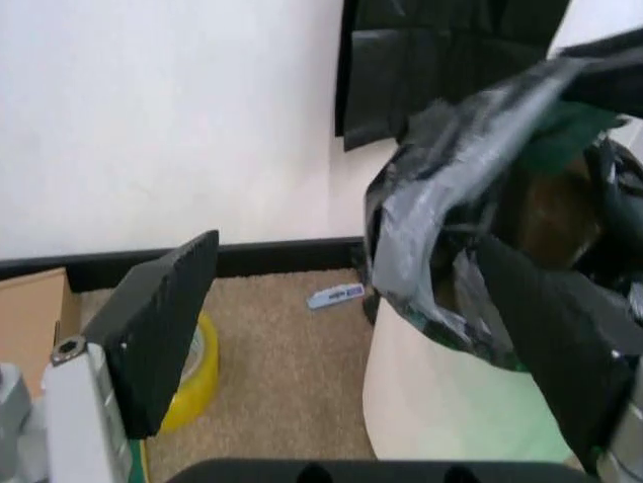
(1) Quick check: how far is the white bin wall near (443, 403) from the point at (92, 215)? Answer in a sentence.
Solution: That's roughly 0.474m.
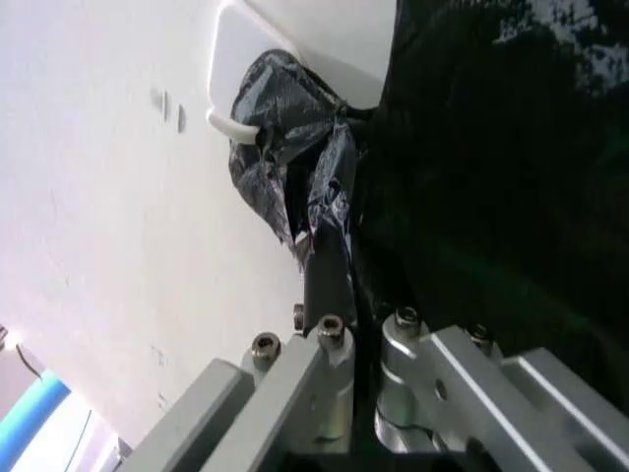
(2) Quick check: how far is the point at (203, 240) from the point at (196, 347)? Answer in a sentence.
Solution: That's roughly 0.131m.
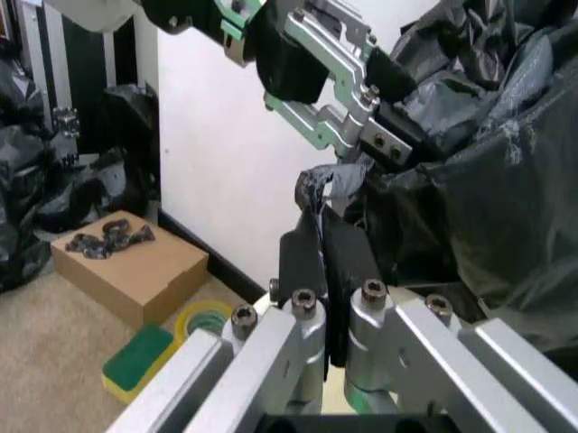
(3) Quick check: how far is the point at (230, 136) from the cardboard box near (126, 262)? Answer in a sentence.
Solution: That's roughly 0.308m.
